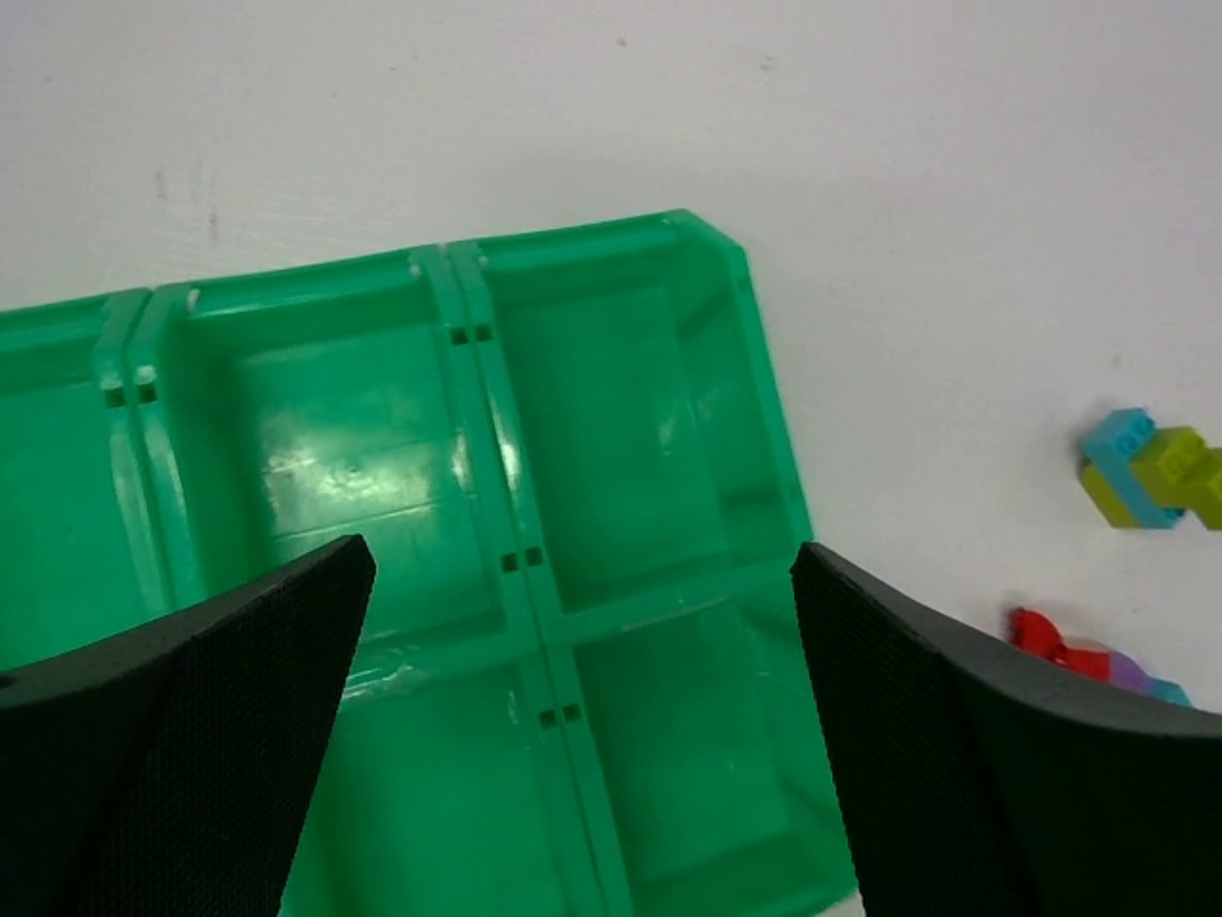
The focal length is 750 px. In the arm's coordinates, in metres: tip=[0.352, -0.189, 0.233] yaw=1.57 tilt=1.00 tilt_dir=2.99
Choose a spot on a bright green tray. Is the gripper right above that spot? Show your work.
Bright green tray: pixel (501, 478)
Spot straight below the gripper: (509, 545)
Offset right in the image: about -0.004 m
Offset up in the image: about 0.025 m
Image right, in the arm's axes = (cos(yaw), sin(yaw)) = (cos(1.57), sin(1.57)) = (0.001, 1.000)
Image up, in the arm's axes = (-sin(yaw), cos(yaw)) = (-1.000, 0.001)
Move = offset right * image right + offset up * image up = -0.004 * (0.001, 1.000) + 0.025 * (-1.000, 0.001) = (-0.025, -0.004) m
Goal = tip + move = (0.352, -0.189) + (-0.025, -0.004) = (0.327, -0.193) m
Length of the move = sqrt((-0.025)^2 + (-0.004)^2) = 0.025 m
Lined up (within 0.02 m)? 0.025 >= 0.02, so no
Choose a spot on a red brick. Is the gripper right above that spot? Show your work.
Red brick: pixel (1051, 640)
Spot straight below the gripper: (509, 545)
Offset right in the image: about 0.294 m
Offset up in the image: about -0.049 m
Image right, in the arm's axes = (cos(yaw), sin(yaw)) = (cos(1.57), sin(1.57)) = (0.001, 1.000)
Image up, in the arm's axes = (-sin(yaw), cos(yaw)) = (-1.000, 0.001)
Move = offset right * image right + offset up * image up = 0.294 * (0.001, 1.000) + (-0.049) * (-1.000, 0.001) = (0.049, 0.294) m
Goal = tip + move = (0.352, -0.189) + (0.049, 0.294) = (0.401, 0.105) m
Length of the move = sqrt(0.049^2 + 0.294^2) = 0.298 m
Lined up (within 0.02 m)? 0.298 >= 0.02, so no
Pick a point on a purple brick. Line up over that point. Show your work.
Purple brick: pixel (1127, 671)
Spot straight below the gripper: (509, 545)
Offset right in the image: about 0.316 m
Offset up in the image: about -0.062 m
Image right, in the arm's axes = (cos(yaw), sin(yaw)) = (cos(1.57), sin(1.57)) = (0.001, 1.000)
Image up, in the arm's axes = (-sin(yaw), cos(yaw)) = (-1.000, 0.001)
Move = offset right * image right + offset up * image up = 0.316 * (0.001, 1.000) + (-0.062) * (-1.000, 0.001) = (0.062, 0.316) m
Goal = tip + move = (0.352, -0.189) + (0.062, 0.316) = (0.414, 0.127) m
Length of the move = sqrt(0.062^2 + 0.316^2) = 0.322 m
Lined up already (within 0.02 m)? 0.322 >= 0.02, so no
